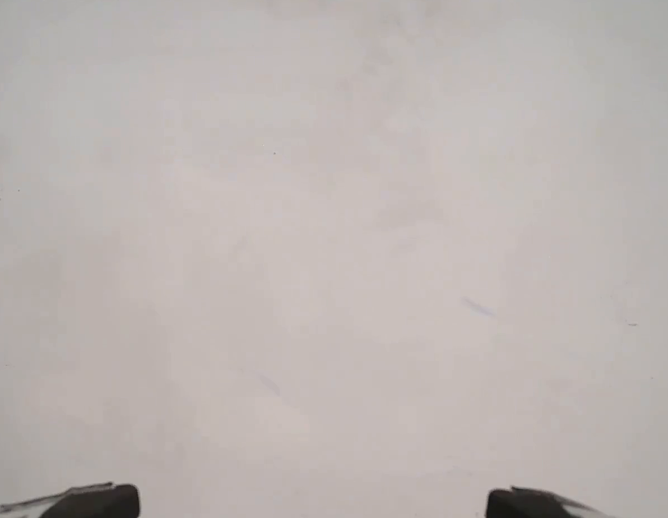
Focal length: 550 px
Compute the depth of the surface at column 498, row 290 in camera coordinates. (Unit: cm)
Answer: 21.0 cm
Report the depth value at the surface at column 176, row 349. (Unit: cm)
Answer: 20.7 cm
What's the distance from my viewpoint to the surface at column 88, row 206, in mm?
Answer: 210 mm
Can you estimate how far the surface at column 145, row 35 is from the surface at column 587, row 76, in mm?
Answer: 171 mm
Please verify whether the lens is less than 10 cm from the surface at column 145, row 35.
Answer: no
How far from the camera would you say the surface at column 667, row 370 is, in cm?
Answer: 20.9 cm
